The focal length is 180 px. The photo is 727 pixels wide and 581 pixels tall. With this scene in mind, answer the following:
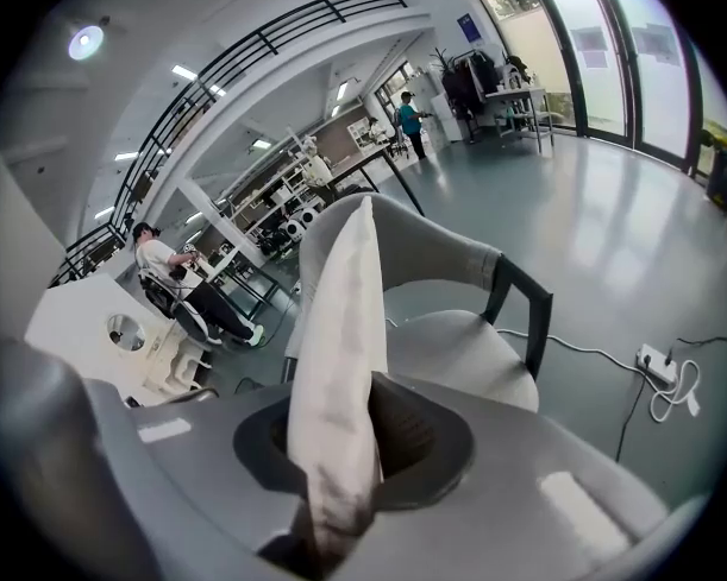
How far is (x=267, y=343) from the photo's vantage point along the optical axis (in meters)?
1.626

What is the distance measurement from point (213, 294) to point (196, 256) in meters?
0.606

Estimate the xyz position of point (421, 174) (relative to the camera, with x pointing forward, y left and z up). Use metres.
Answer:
(2.487, -0.933, 1.856)

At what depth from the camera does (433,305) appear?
979 mm

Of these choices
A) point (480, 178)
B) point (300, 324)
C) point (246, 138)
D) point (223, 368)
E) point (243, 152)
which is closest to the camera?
point (300, 324)

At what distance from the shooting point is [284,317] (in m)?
1.743

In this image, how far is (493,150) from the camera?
1.873 m

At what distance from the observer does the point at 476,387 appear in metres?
0.306

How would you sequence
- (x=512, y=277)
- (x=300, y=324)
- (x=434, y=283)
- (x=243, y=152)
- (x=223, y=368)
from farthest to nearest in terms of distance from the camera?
(x=243, y=152) > (x=223, y=368) > (x=434, y=283) > (x=300, y=324) > (x=512, y=277)

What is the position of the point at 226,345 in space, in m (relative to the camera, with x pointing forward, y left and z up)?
(2.113, 1.902, -0.777)

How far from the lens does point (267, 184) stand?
2.642m

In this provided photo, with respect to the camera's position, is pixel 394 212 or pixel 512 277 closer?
pixel 512 277

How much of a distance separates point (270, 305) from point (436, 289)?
1.923 metres

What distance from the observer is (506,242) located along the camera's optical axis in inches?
37.85

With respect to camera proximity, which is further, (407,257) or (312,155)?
(312,155)

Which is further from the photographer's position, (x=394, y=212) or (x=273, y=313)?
(x=273, y=313)

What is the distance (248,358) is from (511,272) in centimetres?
214.2

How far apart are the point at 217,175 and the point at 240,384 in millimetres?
5316

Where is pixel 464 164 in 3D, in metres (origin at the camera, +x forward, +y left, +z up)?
(2.005, -1.422, 1.757)

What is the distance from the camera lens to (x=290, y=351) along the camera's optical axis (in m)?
0.382

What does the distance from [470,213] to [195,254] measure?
2.769 metres

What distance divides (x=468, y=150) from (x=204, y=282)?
4.054m

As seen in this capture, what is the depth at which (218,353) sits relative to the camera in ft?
6.912
